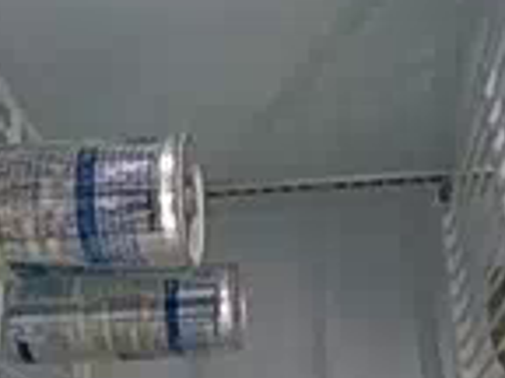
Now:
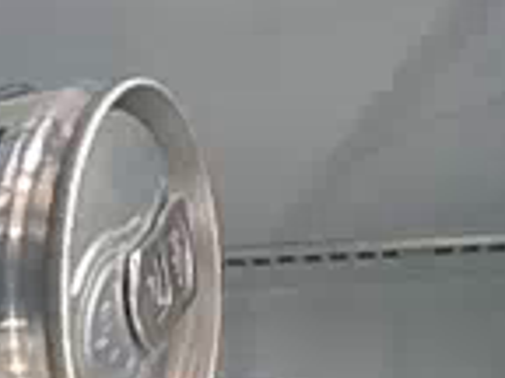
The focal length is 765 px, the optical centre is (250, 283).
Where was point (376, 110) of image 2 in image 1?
[289, 93]
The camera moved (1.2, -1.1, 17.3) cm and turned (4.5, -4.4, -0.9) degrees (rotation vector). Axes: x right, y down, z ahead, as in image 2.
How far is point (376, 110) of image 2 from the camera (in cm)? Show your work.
In image 1: (289, 93)
Lens distortion: small
With the camera's turn undone = (289, 93) rotated by (-4.5, 4.4, 0.9) degrees = (350, 156)
Shift in y = 156 − 110 = 46 px
Pixels from centre = 156 − 283 = -127 px
Depth = (focal length × move down − pixels from centre × move ahead) / shift = (765 × (-1.1) − (-127) × 17.3) / 46 = (-841.5 − (-2197.1)) / 46 = 1355.6 / 46 = 29.5 cm
